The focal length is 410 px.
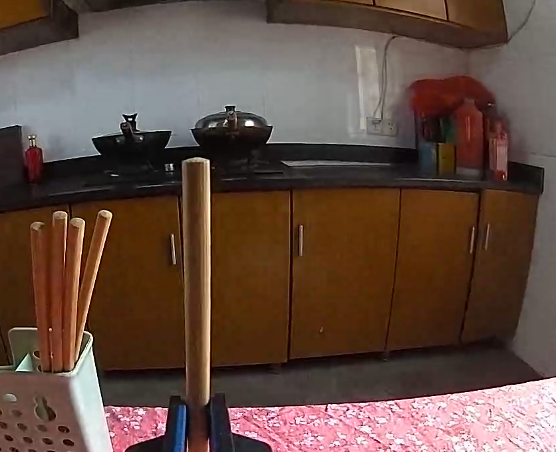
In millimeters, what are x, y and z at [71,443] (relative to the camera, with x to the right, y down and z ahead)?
(-154, 162, 250)

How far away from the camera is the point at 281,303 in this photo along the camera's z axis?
151.2cm

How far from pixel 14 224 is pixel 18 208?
62mm

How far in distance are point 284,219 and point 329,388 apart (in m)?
0.66

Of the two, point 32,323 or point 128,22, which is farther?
point 128,22

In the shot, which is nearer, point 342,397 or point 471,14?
point 342,397

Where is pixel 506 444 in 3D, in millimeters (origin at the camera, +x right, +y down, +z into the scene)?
(269, 220, 360)

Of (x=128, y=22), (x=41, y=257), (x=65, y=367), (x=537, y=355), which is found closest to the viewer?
(x=41, y=257)

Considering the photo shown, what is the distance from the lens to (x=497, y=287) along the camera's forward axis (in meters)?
1.67

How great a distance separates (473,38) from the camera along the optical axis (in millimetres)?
1784

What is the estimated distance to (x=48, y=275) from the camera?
0.617 ft

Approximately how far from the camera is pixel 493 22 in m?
1.65

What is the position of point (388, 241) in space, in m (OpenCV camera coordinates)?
(0.422, 0.046, 1.529)

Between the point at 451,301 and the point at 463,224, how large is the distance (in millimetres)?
328

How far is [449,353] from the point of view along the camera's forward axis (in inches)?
68.91

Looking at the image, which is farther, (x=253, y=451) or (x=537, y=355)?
(x=537, y=355)

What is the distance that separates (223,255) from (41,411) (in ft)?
3.91

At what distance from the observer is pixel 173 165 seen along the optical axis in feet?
5.16

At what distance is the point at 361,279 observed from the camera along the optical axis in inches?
60.88

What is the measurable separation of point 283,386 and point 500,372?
40.10 inches

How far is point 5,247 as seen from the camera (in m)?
1.26

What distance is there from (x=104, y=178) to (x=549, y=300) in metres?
1.99

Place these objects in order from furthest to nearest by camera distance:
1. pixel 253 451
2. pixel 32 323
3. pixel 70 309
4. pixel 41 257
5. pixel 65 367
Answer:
pixel 32 323
pixel 65 367
pixel 70 309
pixel 41 257
pixel 253 451
